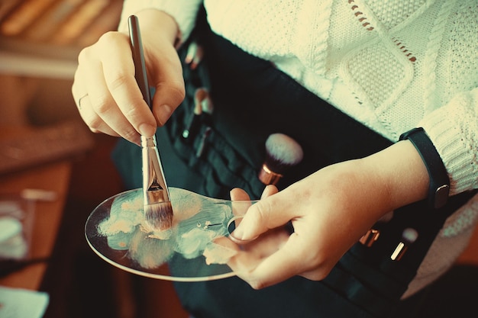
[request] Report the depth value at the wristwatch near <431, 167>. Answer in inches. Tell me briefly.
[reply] 15.6in from the camera.
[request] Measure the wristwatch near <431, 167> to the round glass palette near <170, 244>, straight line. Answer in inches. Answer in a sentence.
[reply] My estimate is 8.0in.
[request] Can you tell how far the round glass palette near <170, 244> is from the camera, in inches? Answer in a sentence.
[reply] I'd say 15.9in.
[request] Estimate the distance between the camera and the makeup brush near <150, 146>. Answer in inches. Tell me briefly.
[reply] 16.4in or so.
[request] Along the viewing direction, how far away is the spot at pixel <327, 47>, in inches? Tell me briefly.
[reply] Looks like 16.3in.
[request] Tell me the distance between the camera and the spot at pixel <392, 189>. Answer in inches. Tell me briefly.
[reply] Somewhere near 15.7in.
